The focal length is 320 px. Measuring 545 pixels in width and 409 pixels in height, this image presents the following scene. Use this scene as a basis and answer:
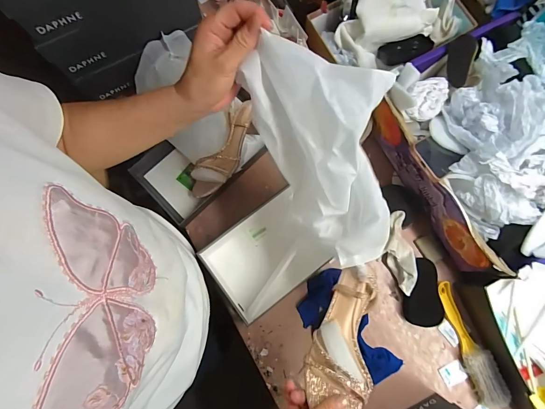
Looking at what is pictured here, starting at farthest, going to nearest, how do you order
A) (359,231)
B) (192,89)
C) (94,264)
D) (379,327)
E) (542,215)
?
(379,327), (542,215), (359,231), (192,89), (94,264)

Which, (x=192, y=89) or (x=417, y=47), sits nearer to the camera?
(x=192, y=89)

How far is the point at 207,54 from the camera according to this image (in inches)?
12.64

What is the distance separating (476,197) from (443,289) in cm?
20.4

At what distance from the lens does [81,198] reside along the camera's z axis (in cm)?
27.2

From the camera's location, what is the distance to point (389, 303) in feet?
2.06

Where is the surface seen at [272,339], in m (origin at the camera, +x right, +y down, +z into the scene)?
(0.000, 0.259, 0.609)

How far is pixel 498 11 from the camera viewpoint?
602 mm

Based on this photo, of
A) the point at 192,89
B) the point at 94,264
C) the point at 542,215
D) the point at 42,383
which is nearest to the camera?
the point at 42,383

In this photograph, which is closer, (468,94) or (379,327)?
(468,94)

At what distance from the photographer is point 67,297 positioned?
0.782 ft

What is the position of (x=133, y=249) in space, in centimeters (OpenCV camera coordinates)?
(-13.8, 4.5, 31.3)

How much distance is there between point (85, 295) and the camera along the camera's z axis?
0.25 meters

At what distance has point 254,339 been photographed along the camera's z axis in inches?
24.05

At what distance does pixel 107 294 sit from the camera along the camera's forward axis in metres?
0.27

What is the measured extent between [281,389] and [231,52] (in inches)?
22.54

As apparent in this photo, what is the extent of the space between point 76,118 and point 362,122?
0.33m

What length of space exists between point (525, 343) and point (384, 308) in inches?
10.13

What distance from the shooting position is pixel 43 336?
21.3cm

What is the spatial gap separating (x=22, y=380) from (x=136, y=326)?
0.10m

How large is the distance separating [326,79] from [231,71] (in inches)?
3.81

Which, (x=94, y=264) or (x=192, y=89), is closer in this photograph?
(x=94, y=264)

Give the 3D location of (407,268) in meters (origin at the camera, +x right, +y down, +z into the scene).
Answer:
(0.257, 0.122, 0.600)
